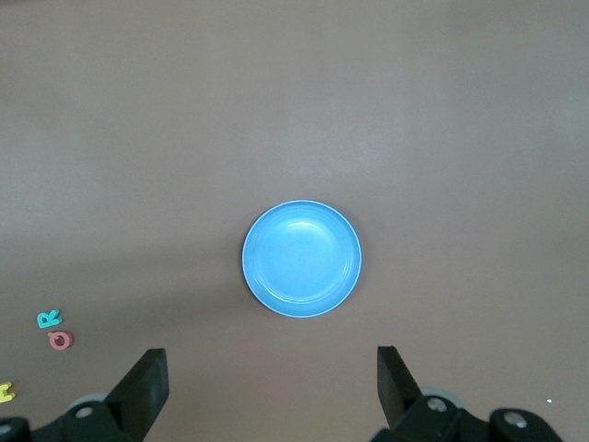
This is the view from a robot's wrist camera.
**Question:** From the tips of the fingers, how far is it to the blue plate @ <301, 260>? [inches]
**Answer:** I estimate 17.6 inches.

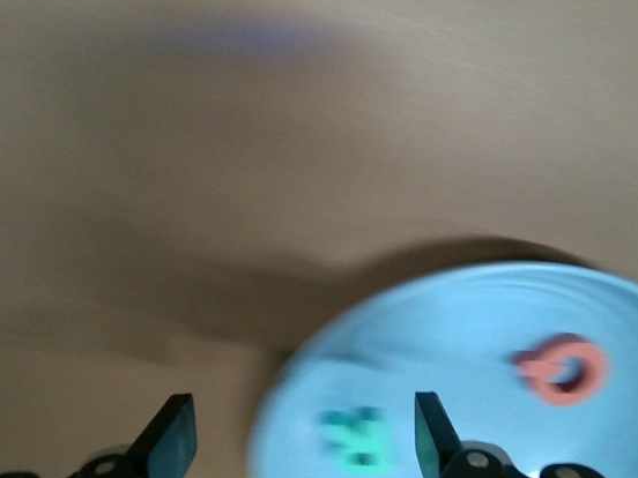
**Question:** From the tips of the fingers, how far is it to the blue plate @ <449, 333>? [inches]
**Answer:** I estimate 2.6 inches.

